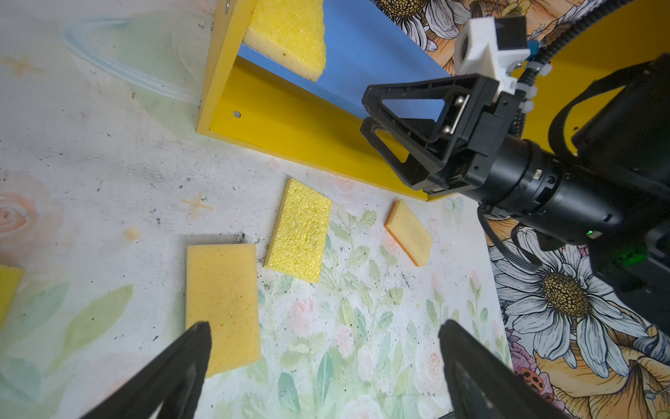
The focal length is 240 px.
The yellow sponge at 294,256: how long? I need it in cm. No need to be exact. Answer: 12
